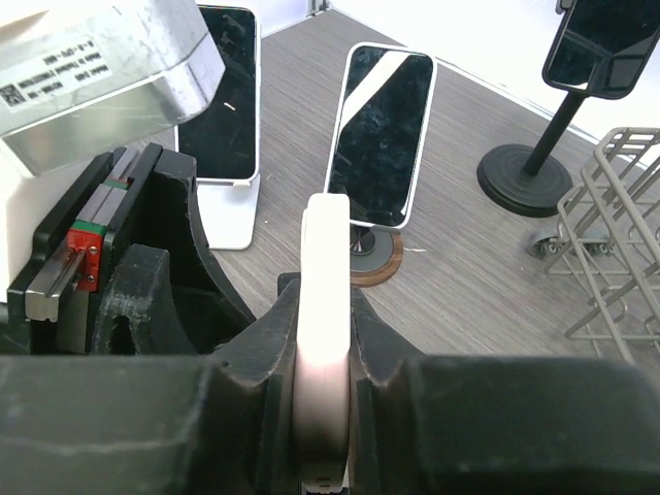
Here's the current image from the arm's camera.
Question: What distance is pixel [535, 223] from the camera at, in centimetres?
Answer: 45.5 centimetres

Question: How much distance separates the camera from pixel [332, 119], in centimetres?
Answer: 53.8 centimetres

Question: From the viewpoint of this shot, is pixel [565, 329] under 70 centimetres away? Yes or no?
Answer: Yes

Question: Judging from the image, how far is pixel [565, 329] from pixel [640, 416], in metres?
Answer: 0.405 metres

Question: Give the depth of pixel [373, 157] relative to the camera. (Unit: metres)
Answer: 0.337 metres

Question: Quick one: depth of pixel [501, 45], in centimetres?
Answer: 60.2 centimetres

